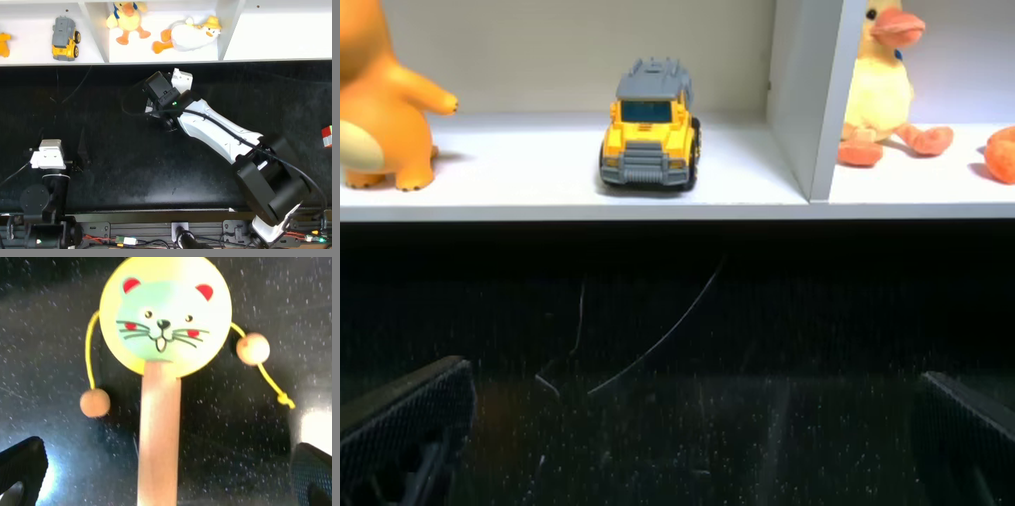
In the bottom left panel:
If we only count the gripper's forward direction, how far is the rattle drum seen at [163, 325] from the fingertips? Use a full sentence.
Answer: To be level with the rattle drum seen at [163, 325], the gripper must still advance 18 millimeters.
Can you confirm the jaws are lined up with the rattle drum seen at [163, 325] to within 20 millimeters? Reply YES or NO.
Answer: NO
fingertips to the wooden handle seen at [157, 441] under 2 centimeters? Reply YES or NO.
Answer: YES
